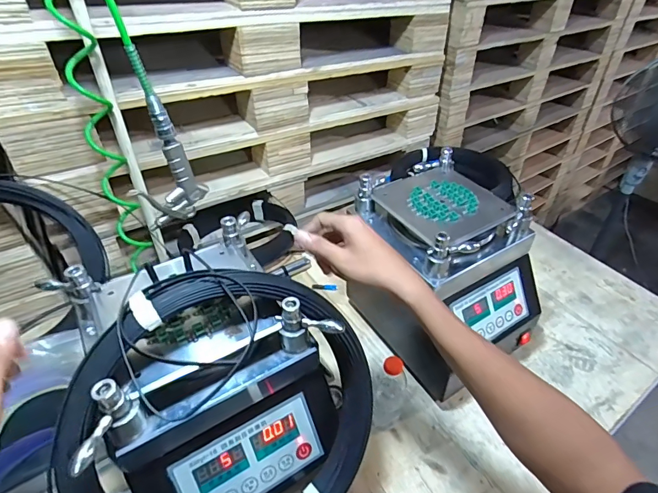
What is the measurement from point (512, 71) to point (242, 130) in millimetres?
953

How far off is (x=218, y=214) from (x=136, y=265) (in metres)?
0.23

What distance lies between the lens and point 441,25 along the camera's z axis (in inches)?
40.42

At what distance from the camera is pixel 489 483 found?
22.08 inches

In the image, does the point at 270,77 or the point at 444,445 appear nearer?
the point at 444,445

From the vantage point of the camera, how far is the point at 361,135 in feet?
4.10

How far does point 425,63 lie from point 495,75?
419 mm

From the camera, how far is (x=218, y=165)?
3.522 ft

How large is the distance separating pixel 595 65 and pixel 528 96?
374mm

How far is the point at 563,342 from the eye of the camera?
727mm

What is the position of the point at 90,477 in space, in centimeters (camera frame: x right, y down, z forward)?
(-21.4, 20.9, 39.6)

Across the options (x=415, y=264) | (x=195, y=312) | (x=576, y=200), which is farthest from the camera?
(x=576, y=200)

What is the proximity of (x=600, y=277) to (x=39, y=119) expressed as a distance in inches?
44.14

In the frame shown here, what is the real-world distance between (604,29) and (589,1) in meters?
0.15

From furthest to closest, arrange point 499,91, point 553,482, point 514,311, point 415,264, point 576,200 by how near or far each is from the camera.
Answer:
point 576,200, point 499,91, point 514,311, point 415,264, point 553,482

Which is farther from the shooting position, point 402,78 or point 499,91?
point 499,91

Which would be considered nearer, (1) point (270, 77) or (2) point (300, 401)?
(2) point (300, 401)

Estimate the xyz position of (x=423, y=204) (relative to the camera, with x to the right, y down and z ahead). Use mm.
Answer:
(145, -64, 608)

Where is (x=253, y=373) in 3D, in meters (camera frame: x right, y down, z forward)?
(-0.079, 0.136, 0.448)

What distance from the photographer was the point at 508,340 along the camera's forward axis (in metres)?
0.66

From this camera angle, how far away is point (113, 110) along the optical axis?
722 millimetres

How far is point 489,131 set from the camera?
145.1 centimetres

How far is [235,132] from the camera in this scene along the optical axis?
0.93m
